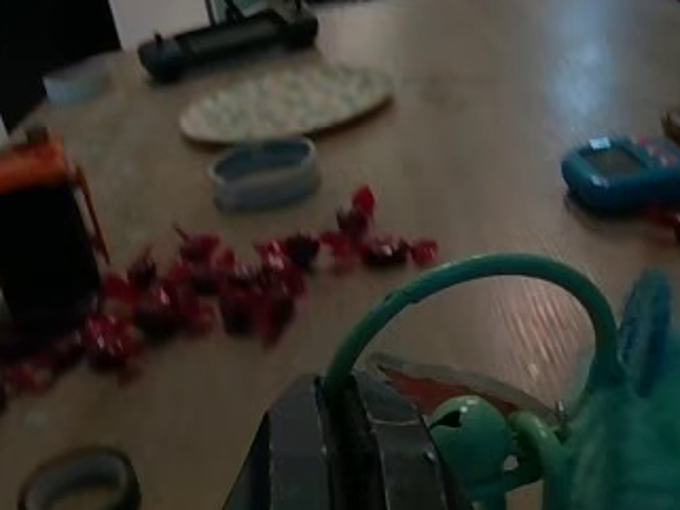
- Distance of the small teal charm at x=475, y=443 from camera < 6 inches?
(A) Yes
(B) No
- A
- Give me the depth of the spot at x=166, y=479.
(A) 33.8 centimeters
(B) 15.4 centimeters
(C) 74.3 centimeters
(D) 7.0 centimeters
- A
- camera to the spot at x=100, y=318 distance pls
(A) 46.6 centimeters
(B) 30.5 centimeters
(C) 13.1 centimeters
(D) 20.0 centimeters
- A
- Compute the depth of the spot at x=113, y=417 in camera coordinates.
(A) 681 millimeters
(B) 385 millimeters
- B
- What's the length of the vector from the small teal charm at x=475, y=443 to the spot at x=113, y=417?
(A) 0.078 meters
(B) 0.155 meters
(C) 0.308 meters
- C
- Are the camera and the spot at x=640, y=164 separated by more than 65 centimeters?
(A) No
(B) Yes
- A
